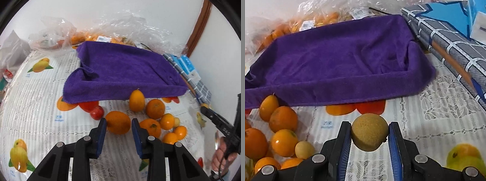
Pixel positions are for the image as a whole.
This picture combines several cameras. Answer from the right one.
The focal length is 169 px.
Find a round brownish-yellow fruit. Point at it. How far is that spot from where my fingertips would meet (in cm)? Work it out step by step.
Where the fingertips would meet: pixel (371, 130), depth ≈ 12.9 cm
Round brownish-yellow fruit: pixel (369, 132), depth ≈ 10.7 cm
Ahead = object depth - fingertip depth = 10.7 - 12.9 = -2.2 cm
Right of the fingertips ≈ -0.1 cm
Down from the fingertips ≈ -0.5 cm
Total distance = sqrt(ahead^2 + right^2 + down^2) = sqrt((-2.2)^2 + (-0.1)^2 + (-0.5)^2) = 2.3 cm
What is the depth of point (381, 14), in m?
0.384
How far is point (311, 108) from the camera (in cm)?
23.6
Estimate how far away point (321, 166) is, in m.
0.070
